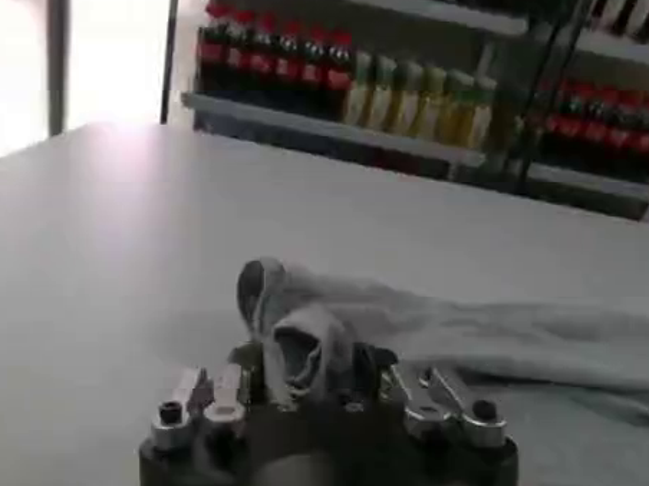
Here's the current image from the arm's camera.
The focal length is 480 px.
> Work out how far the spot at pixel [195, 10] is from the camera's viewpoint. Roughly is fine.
140 centimeters.
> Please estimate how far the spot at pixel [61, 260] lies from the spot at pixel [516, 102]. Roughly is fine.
Somewhere around 129 centimeters.
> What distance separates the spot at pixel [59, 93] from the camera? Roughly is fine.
That's 185 centimeters.
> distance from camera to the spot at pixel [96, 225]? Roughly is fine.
I'd say 29 centimeters.
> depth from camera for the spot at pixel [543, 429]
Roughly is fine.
It's roughly 22 centimeters from the lens.
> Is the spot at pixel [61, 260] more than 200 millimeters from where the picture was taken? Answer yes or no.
Yes
